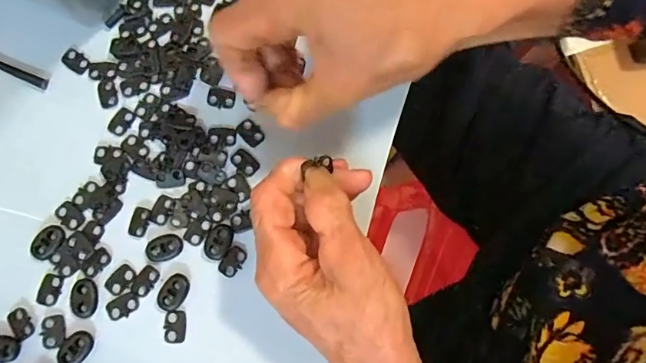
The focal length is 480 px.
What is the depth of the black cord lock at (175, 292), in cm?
28.0
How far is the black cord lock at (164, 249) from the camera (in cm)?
28.7
